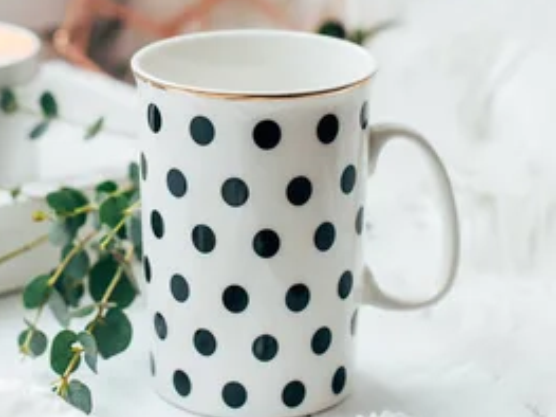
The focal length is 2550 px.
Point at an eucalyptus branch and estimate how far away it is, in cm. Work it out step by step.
Location: (72, 274)
Opposite edges: (43, 96), (72, 405)
Size in the image = √((72 - 43)² + (405 - 96)²) = 310 px
Actual size ≈ 10.3 cm
Depth = focal length × actual size / size in the image = 2550 × 10.3 / 310 = 84.7 cm
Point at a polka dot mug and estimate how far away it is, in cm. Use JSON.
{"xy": [261, 216], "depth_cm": 78.2}
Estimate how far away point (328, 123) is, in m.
0.783
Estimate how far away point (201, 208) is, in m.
0.787
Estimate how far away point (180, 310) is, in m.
0.799
